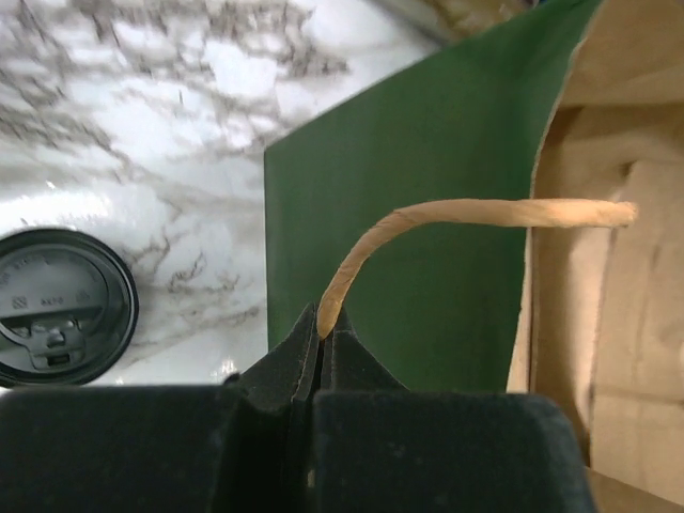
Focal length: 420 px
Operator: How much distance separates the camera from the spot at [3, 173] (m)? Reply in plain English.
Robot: In camera coordinates, the spot at [3, 173] has a depth of 0.25 m.
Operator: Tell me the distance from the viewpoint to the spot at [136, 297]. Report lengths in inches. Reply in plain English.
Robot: Looking through the camera, the spot at [136, 297] is about 10 in away.
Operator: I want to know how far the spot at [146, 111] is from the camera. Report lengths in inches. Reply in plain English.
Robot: In camera coordinates, the spot at [146, 111] has a depth of 11 in.
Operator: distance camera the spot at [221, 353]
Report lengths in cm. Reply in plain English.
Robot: The spot at [221, 353] lies at roughly 32 cm from the camera.
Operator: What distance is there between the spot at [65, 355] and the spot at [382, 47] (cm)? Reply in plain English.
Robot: distance from the spot at [65, 355] to the spot at [382, 47] is roughly 35 cm
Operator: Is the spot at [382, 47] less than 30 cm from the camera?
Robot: no
